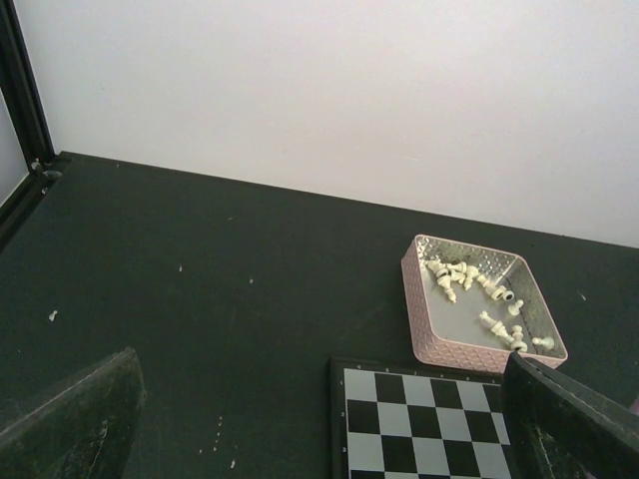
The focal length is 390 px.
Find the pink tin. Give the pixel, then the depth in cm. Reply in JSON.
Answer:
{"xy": [469, 351], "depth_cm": 43.2}

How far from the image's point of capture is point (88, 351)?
0.374 meters

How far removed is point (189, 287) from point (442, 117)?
0.430 m

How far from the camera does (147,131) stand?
0.576 metres

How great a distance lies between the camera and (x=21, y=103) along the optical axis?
513 millimetres

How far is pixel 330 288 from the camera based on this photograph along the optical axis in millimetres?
503

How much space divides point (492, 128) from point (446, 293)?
26.9cm

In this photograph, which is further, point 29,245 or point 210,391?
point 29,245

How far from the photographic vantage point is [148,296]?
0.433 m

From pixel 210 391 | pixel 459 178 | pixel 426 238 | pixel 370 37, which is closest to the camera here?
pixel 210 391

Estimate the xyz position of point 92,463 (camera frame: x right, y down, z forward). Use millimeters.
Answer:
(-47, 45, 79)

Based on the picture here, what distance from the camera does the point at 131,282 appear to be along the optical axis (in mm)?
440

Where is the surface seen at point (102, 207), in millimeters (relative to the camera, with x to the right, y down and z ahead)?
(-290, -46, 513)

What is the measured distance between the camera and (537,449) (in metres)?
0.080

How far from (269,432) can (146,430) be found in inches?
4.22

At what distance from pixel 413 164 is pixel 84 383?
0.613 m

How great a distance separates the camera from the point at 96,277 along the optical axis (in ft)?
1.424

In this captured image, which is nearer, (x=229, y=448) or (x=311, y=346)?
(x=229, y=448)
